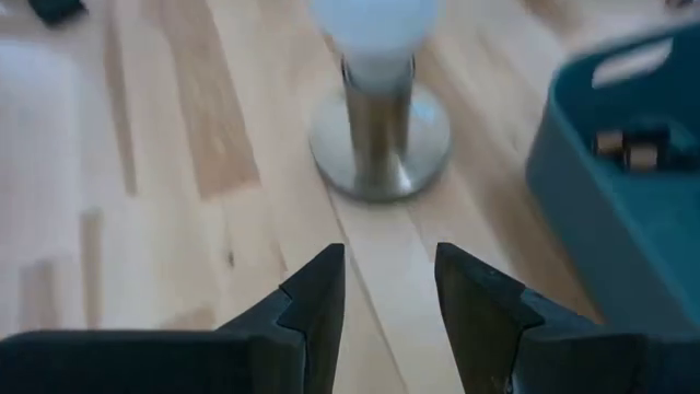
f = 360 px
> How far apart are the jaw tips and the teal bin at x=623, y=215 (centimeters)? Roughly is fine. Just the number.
11
